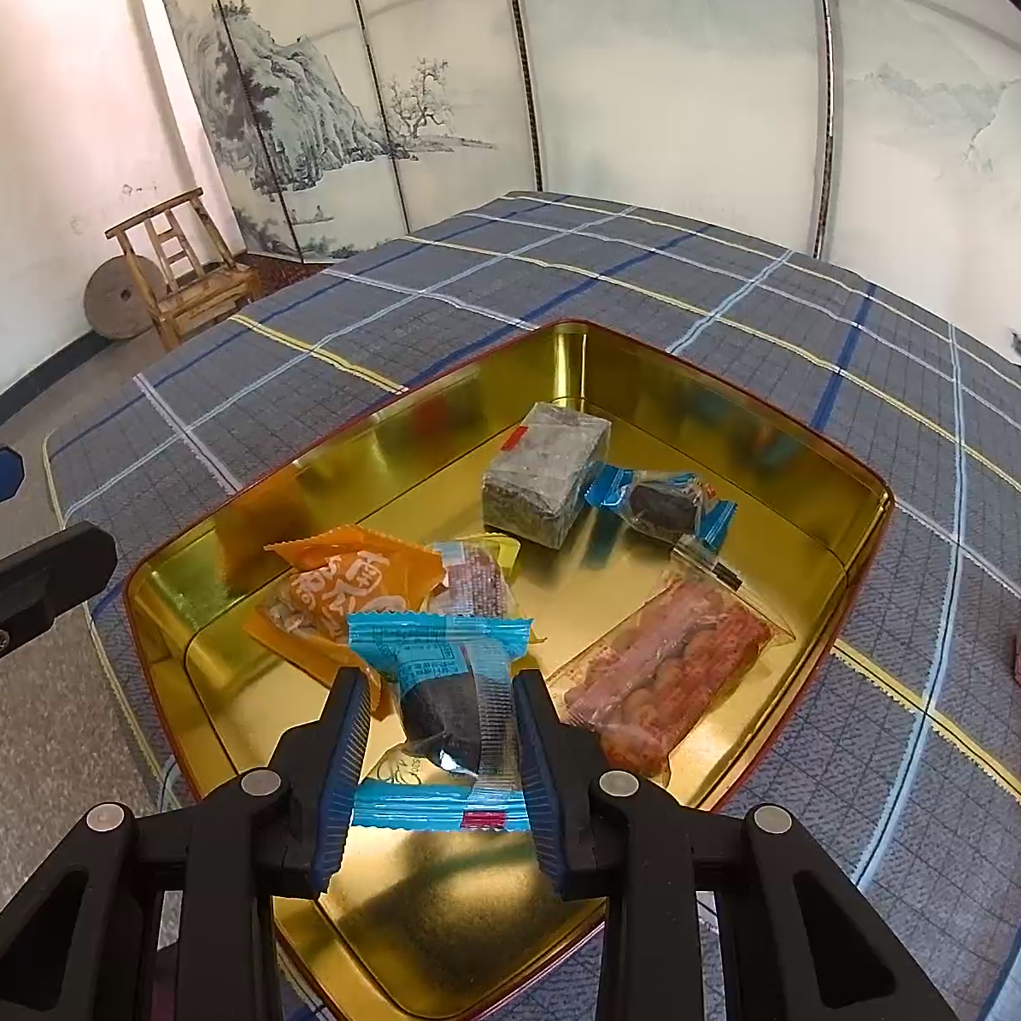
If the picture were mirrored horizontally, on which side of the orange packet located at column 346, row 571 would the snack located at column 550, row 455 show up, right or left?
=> left
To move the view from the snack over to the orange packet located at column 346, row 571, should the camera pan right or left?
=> left
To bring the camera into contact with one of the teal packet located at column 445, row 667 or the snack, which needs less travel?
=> the teal packet
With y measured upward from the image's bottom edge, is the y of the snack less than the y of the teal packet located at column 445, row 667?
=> no
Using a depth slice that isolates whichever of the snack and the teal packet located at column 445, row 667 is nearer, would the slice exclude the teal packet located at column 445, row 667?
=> no
